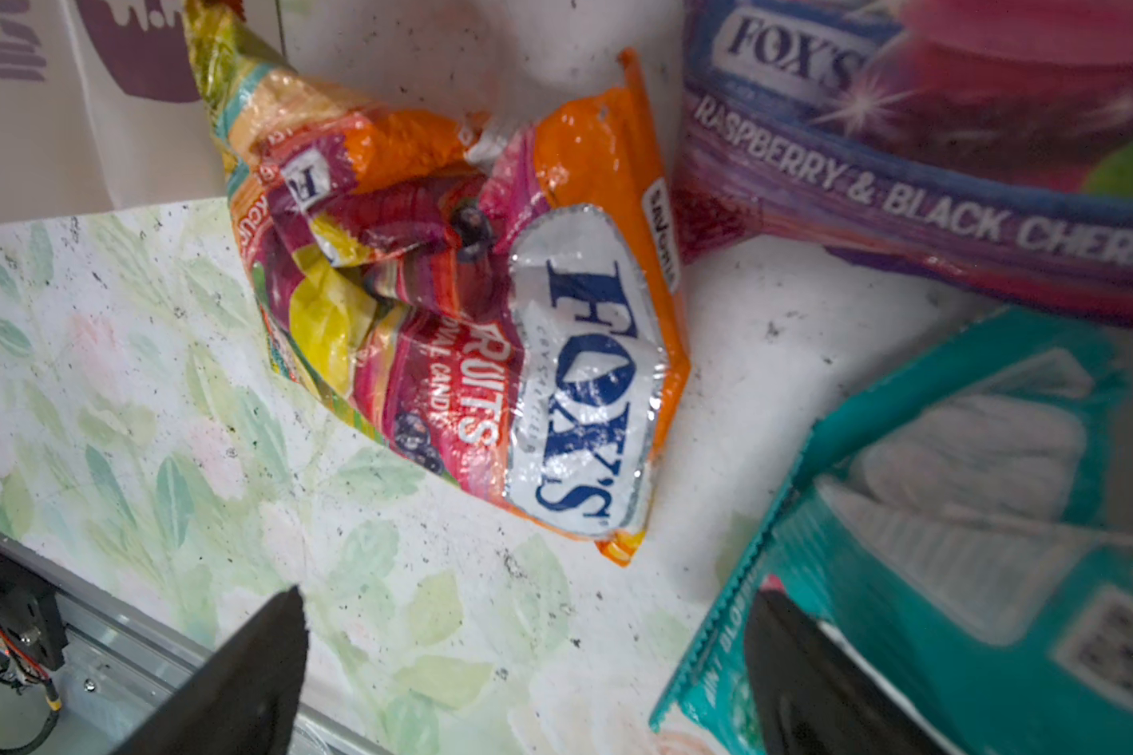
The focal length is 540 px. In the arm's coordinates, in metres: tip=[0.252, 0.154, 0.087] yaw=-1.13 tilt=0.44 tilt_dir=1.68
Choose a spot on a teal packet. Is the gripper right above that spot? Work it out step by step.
Teal packet: pixel (1060, 643)
Where the gripper would land: (593, 478)
Offset right in the image ~ 0.075 m
Offset up in the image ~ 0.016 m (measured in the arm's xy plane; from this camera angle, the point appears below the landing spot)
Image right, in the arm's axes = (cos(yaw), sin(yaw)) = (cos(-1.13), sin(-1.13)) = (0.427, -0.904)
Image up, in the arm's axes = (-sin(yaw), cos(yaw)) = (0.904, 0.427)
Move = offset right * image right + offset up * image up = 0.075 * (0.427, -0.904) + 0.016 * (0.904, 0.427) = (0.046, -0.061) m
Goal = tip + move = (0.252, 0.154) + (0.046, -0.061) = (0.298, 0.093) m
Length of the move = sqrt(0.046**2 + (-0.061)**2) = 0.076 m
Lined up (within 0.02 m)? 0.076 >= 0.02, so no
